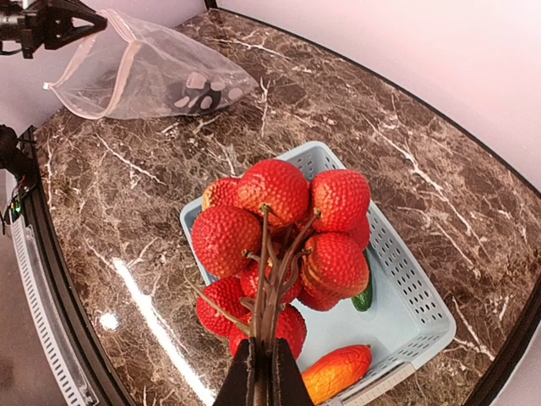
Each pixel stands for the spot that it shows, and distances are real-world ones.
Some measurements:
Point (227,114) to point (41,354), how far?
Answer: 57.2 cm.
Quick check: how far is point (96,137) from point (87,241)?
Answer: 26.4 cm.
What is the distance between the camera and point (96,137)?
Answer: 58.2 cm.
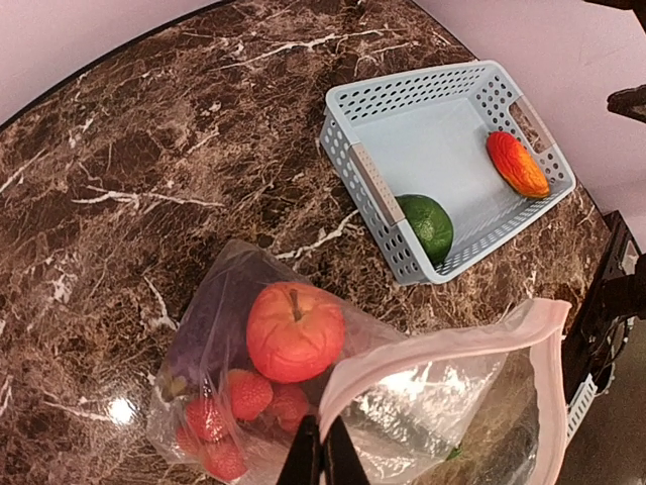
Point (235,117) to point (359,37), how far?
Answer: 24.5 cm.
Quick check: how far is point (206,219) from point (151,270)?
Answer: 7.4 cm.
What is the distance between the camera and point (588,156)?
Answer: 50.7 cm.
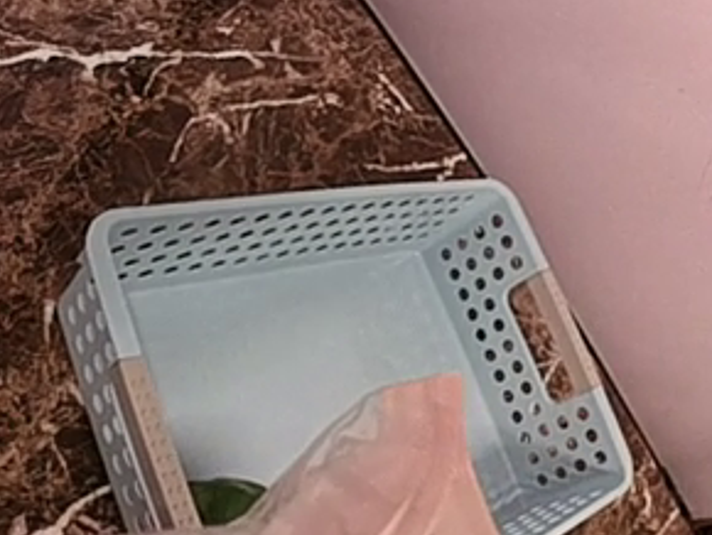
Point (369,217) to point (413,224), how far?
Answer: 5.5 cm.
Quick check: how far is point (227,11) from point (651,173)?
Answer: 35.8 cm.
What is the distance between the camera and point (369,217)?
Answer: 48.4 cm.
